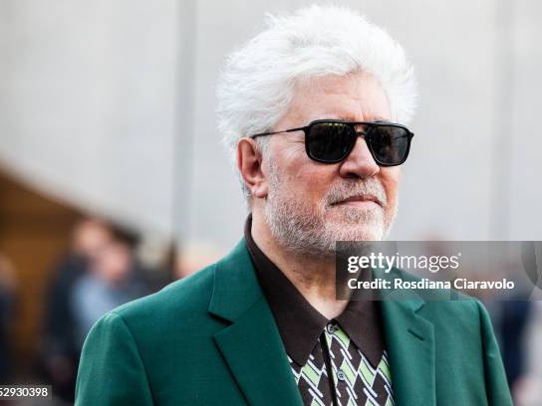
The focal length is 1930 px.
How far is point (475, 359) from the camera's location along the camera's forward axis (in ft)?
15.2

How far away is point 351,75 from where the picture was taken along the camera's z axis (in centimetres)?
447

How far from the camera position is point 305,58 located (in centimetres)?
447

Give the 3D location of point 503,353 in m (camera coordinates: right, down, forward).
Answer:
(1.53, 0.99, 12.63)

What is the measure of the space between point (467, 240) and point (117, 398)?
476 inches

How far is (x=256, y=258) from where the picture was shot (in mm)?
4664

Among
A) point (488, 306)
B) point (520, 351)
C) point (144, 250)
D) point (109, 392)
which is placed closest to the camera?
point (109, 392)

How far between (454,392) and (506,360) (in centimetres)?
810

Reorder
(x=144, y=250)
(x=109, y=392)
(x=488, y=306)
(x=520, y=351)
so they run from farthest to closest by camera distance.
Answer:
(x=144, y=250) > (x=520, y=351) > (x=488, y=306) > (x=109, y=392)

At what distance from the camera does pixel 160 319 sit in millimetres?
4345

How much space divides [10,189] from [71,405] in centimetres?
585

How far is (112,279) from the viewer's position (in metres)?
13.2

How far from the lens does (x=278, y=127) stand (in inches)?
181

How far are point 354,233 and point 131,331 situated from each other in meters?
0.55

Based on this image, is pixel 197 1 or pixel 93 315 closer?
pixel 93 315

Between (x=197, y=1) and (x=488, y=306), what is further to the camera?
(x=197, y=1)

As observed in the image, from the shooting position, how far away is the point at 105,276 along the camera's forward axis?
1326 centimetres

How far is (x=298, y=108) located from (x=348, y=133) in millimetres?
182

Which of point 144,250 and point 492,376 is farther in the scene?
point 144,250

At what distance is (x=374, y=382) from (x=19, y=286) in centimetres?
1255

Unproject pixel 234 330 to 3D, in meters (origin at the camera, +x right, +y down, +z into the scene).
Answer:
(-0.08, 0.29, 4.35)

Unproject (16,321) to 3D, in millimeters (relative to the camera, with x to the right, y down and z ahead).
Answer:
(-2116, 990, 16027)

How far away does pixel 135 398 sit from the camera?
4.13 m
